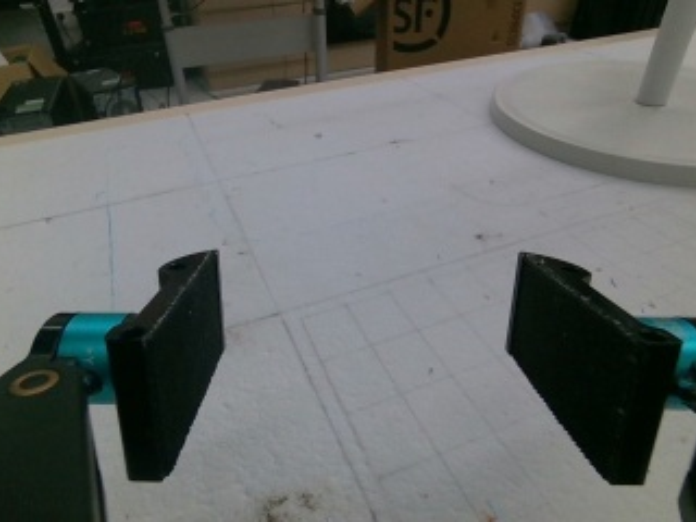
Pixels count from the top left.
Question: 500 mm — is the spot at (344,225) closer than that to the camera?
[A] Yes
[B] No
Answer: [A] Yes

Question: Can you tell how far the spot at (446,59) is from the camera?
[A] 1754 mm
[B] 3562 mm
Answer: [A] 1754 mm

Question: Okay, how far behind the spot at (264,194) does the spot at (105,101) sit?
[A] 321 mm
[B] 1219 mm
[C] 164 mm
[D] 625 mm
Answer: [B] 1219 mm

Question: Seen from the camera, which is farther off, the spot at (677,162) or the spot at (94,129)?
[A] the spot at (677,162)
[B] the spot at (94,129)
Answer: [B] the spot at (94,129)

